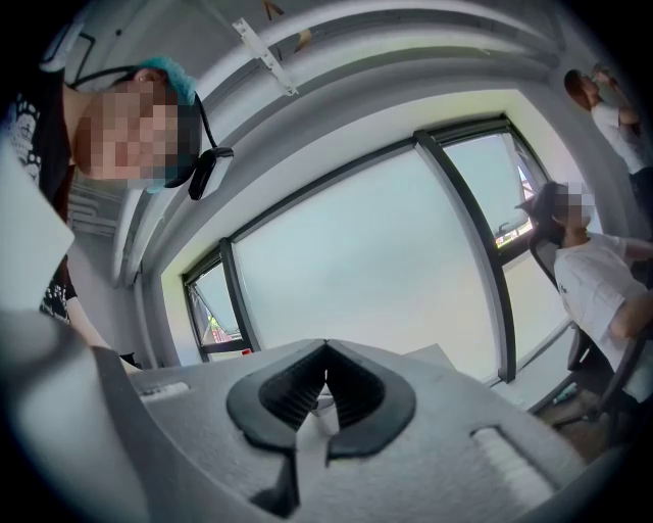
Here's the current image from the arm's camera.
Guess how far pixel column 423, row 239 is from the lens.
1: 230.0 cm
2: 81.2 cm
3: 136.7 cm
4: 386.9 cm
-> 2
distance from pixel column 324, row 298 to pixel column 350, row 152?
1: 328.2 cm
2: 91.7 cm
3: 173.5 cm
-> 2
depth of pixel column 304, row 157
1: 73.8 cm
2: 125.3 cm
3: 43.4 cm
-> 1
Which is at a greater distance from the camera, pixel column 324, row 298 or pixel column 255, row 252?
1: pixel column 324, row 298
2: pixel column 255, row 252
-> 2
